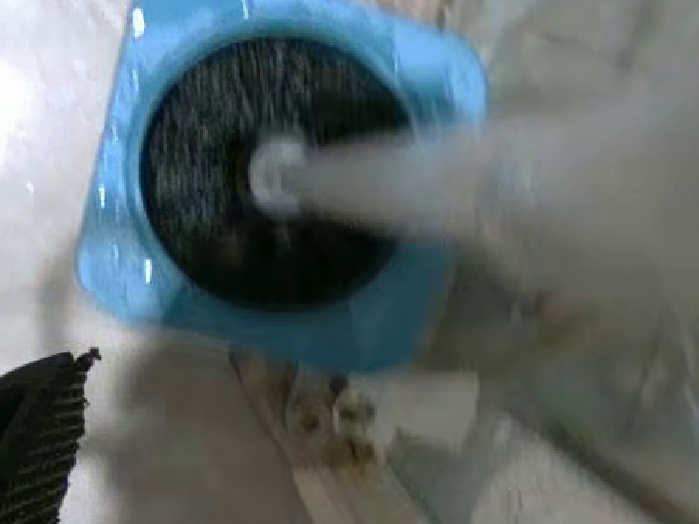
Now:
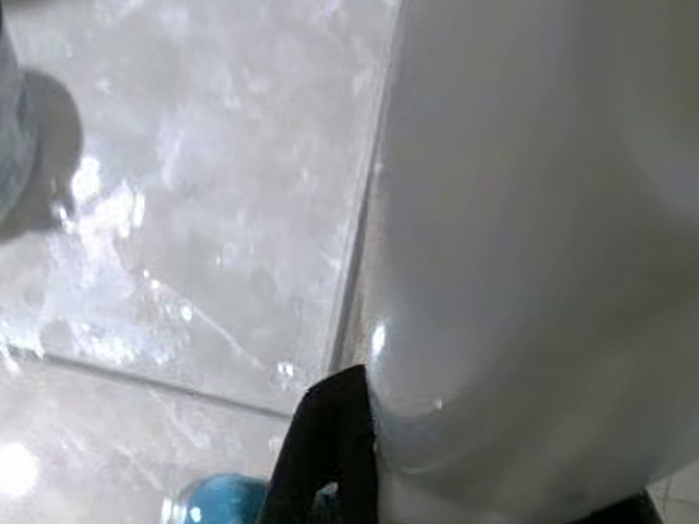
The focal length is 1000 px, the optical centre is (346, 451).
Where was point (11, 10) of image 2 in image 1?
out of view
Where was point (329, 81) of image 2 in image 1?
out of view
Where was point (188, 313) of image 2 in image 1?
out of view
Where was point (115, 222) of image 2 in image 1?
out of view
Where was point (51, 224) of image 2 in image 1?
out of view
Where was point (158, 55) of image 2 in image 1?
out of view
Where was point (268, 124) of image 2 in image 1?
out of view
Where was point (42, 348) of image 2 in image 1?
out of view
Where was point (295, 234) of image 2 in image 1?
out of view
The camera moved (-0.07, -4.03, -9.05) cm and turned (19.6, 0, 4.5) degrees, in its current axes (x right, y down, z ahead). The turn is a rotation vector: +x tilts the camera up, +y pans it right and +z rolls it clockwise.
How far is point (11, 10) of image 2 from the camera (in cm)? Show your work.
Same point in image 1: out of view, so can't triangulate
Depth ~ 54.3 cm
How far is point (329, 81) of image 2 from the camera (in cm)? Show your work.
Same point in image 1: out of view, so can't triangulate
Depth ~ 57.6 cm
